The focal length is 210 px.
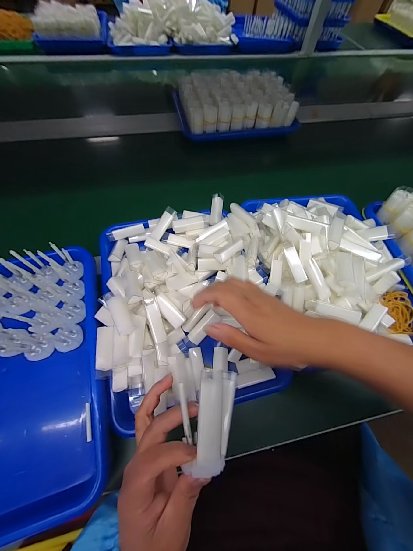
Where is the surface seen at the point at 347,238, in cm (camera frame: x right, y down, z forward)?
(23.1, -6.1, 34.8)

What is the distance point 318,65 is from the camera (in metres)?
0.932

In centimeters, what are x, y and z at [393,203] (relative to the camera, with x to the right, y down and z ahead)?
(34.3, -13.3, 39.2)

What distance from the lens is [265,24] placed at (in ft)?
2.777

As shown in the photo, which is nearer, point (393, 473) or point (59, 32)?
point (393, 473)

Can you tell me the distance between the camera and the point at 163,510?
165mm

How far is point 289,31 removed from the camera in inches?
35.21

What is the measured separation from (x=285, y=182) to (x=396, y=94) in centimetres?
168.0

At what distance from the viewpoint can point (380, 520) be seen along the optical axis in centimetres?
21.5

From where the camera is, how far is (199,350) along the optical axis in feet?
1.033

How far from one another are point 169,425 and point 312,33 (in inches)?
52.68

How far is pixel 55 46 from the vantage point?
0.772 meters

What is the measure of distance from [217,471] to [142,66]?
126.6cm

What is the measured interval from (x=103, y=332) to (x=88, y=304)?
50 mm

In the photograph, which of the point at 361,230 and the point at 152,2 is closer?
the point at 361,230

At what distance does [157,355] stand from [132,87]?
2467mm

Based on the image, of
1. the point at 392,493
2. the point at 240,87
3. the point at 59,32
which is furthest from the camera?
the point at 59,32

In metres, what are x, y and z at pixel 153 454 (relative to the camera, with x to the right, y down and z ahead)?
(-0.039, 0.132, 0.157)

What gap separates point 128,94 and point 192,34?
1.471 m

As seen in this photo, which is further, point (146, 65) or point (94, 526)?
point (146, 65)

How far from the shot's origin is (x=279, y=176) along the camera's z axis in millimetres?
737

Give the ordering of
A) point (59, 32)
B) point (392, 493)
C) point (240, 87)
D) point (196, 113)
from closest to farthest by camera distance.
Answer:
point (392, 493) < point (196, 113) < point (240, 87) < point (59, 32)

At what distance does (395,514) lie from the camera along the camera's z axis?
0.723 ft
